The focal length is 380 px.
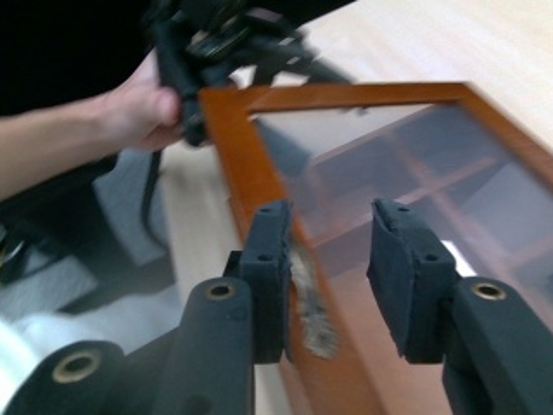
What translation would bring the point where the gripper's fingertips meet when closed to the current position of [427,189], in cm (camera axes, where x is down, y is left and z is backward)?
(-1.6, -6.7, -8.9)

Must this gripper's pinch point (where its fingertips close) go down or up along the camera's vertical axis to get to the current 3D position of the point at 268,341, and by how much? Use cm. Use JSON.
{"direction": "down", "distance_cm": 2.2}

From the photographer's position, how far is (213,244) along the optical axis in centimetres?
33.4

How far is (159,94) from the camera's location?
256 mm

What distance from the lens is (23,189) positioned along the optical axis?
39.9 centimetres

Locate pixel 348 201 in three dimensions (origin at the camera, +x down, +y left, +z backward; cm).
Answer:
(-0.3, -3.6, -18.7)

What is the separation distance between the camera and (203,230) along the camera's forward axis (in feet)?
1.14

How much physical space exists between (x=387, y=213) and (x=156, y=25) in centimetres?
21.3

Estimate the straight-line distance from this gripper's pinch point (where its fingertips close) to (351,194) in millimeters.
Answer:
83

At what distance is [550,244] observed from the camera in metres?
0.18

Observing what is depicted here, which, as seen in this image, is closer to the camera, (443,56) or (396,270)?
(396,270)

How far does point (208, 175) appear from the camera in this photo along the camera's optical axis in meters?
0.39

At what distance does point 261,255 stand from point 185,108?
0.18m

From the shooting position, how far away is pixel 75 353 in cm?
6.0

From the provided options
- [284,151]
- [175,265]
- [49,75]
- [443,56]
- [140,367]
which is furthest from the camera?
[49,75]

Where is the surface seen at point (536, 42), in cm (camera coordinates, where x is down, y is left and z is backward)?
(-16.4, -25.8, -35.4)

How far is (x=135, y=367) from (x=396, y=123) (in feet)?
0.70

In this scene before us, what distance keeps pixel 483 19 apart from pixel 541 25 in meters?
0.06

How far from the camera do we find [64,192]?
441 millimetres

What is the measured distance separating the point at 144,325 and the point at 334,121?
0.953ft

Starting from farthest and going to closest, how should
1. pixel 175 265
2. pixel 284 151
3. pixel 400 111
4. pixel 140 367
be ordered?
pixel 175 265
pixel 400 111
pixel 284 151
pixel 140 367

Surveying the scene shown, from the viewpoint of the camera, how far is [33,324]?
0.38m

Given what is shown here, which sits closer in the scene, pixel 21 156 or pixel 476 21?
pixel 21 156

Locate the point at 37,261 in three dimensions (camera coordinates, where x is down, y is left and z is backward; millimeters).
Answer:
(211, 924, -1504)

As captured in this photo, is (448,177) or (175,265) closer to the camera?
(448,177)

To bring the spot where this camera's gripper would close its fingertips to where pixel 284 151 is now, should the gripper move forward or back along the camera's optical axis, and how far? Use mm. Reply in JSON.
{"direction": "forward", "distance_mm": 89}

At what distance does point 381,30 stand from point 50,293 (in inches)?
56.33
